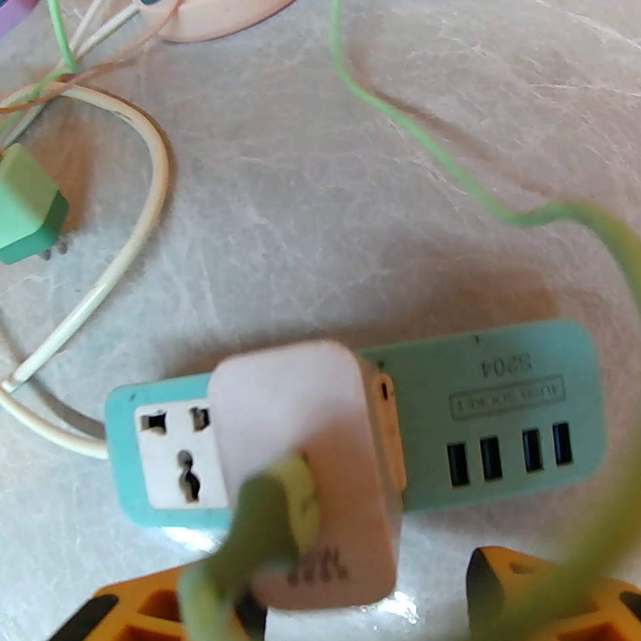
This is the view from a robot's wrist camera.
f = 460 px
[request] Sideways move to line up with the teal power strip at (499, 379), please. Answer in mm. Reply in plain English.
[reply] Best guess: 37 millimetres right.
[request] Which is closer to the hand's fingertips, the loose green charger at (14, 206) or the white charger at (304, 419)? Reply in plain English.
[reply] My pick is the white charger.
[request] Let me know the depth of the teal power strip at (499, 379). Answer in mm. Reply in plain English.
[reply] The teal power strip at (499, 379) sits about 119 millimetres away.
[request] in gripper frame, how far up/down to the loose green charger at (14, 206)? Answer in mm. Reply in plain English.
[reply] The gripper's vertical error to the loose green charger at (14, 206), expressed in its own frame, is 69 millimetres up.
